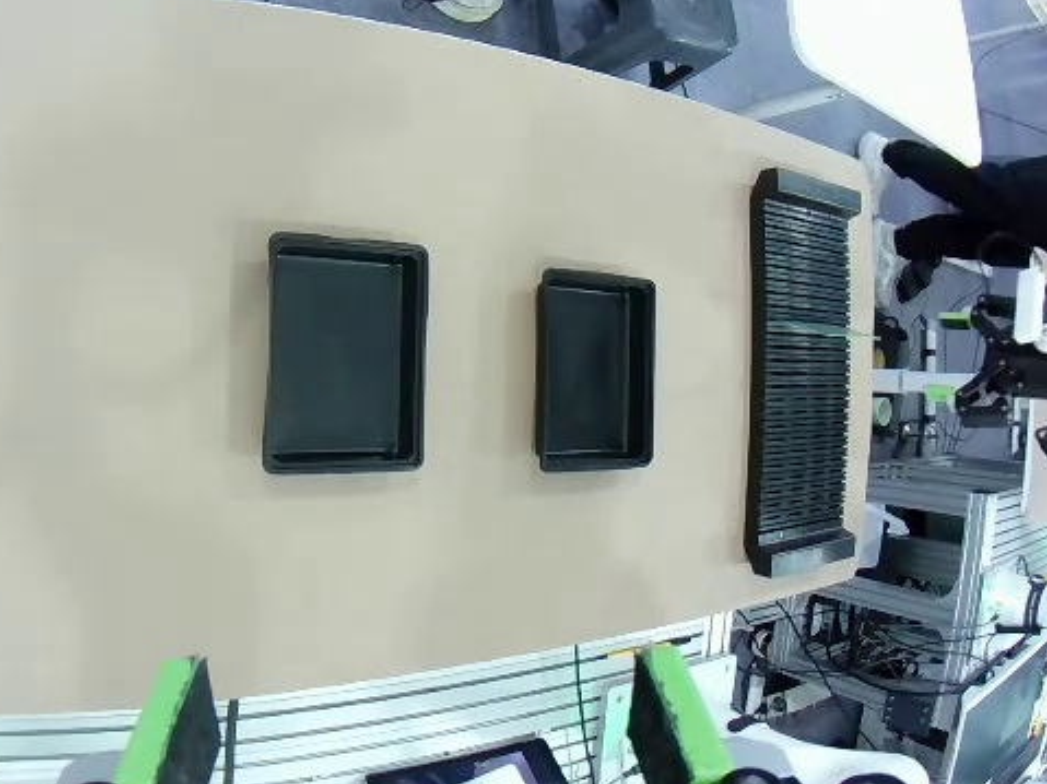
Quick check: is the larger-looking tray at 350,350 more than 5.7 centimeters wide?
yes
Is the smaller-looking tray at 597,365 positioned on the right or on the left of the rack at 805,365, as seen in the image?
left
Moving the larger-looking tray at 350,350 toward the rack at 805,365: is that a move to the left or to the right in this view?
right
